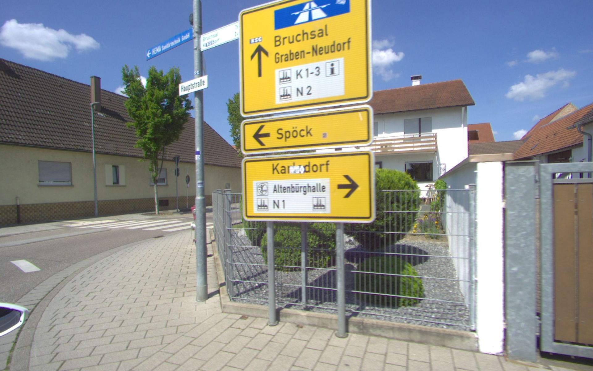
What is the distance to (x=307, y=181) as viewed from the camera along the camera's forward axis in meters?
2.90

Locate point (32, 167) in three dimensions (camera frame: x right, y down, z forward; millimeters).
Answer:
(-13487, -1152, 15450)

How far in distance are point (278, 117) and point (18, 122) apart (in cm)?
1887

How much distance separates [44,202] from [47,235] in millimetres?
6837

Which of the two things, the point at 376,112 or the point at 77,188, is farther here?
the point at 77,188

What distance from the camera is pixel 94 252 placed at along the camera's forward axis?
7.71 meters

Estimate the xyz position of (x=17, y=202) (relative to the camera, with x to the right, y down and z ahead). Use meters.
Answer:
(-13.76, 0.53, 14.93)

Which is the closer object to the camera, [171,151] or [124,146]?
[124,146]

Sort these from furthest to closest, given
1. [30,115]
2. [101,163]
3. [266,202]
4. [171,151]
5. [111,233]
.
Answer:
[171,151] → [101,163] → [30,115] → [111,233] → [266,202]

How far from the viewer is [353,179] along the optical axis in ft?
9.01

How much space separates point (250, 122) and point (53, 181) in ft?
60.7

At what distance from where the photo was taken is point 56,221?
15.3 metres

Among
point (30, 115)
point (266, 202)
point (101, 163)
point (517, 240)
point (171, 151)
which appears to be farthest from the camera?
point (171, 151)

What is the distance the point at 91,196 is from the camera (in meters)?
18.3

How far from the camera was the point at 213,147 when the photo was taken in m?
31.7

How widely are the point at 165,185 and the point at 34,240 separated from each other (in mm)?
14619

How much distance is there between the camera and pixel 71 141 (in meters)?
17.4

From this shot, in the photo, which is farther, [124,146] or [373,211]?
[124,146]

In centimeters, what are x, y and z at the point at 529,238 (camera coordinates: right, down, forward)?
(189, 37, 246)

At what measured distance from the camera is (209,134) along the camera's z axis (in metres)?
32.7

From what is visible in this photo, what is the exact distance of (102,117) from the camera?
68.8 feet

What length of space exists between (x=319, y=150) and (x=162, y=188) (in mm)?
22941

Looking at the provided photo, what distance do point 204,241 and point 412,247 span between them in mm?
5273
